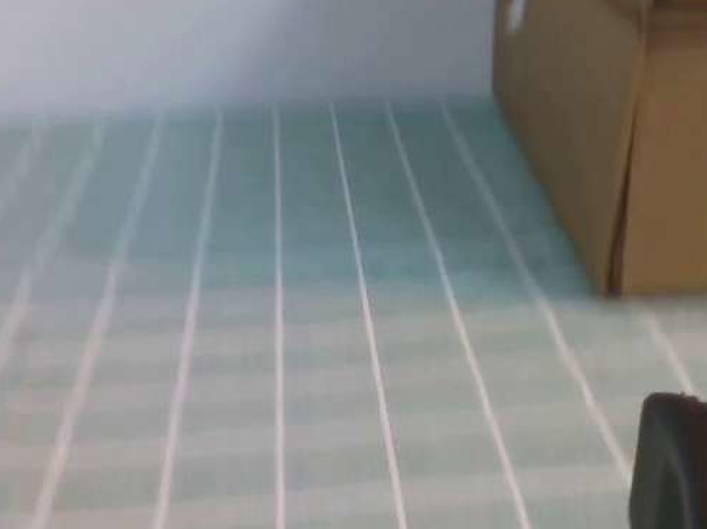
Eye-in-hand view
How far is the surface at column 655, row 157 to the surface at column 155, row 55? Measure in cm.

Roughly 42.3 cm in a straight line.

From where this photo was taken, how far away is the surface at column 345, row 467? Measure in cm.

Approximately 33.6 cm.

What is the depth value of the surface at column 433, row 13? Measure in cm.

68.0 cm from the camera.

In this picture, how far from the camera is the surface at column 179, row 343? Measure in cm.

Depth: 41.4 cm.

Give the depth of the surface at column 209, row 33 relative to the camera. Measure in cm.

Its depth is about 67.7 cm.

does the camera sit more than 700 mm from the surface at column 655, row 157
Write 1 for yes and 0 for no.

0

